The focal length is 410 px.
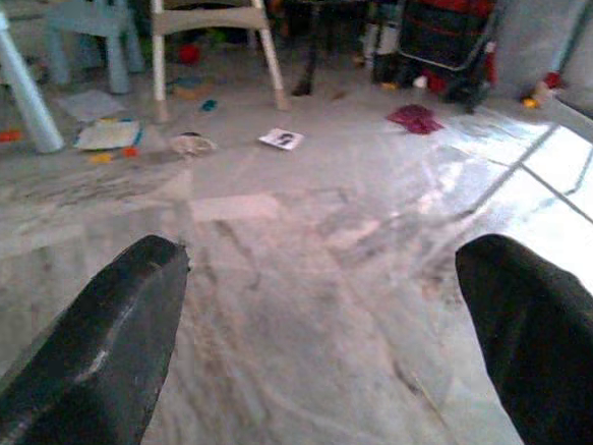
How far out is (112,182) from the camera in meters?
1.306

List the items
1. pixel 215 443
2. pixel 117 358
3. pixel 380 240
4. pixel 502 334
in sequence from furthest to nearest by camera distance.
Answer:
1. pixel 380 240
2. pixel 215 443
3. pixel 502 334
4. pixel 117 358

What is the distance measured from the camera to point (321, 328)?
952 millimetres

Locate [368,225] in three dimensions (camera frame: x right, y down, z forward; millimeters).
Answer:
(213, 10, 1227)

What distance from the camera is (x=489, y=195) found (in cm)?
127.5

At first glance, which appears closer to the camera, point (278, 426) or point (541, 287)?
point (541, 287)

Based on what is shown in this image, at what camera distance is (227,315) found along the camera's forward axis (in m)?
0.962

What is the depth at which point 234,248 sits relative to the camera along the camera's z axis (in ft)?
3.678

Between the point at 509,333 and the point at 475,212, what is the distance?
4.356 ft

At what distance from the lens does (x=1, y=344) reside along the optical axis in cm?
87.9

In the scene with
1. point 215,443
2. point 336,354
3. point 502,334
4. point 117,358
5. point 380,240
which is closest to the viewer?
point 117,358

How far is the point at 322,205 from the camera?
1282mm

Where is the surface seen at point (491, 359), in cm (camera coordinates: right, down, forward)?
(4.1, 2.9, 8.8)

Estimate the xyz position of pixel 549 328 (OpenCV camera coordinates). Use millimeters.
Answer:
(43, 18, 71)

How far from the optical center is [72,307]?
6.7 centimetres

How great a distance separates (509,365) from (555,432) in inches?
0.56

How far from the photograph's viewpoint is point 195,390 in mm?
833

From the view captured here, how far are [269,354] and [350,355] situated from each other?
178mm

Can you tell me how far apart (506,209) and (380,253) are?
0.487 meters

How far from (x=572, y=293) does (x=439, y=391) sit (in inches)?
35.17

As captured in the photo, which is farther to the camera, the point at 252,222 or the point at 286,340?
the point at 252,222

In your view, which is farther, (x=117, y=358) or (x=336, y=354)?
(x=336, y=354)

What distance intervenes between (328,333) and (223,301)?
26.0cm
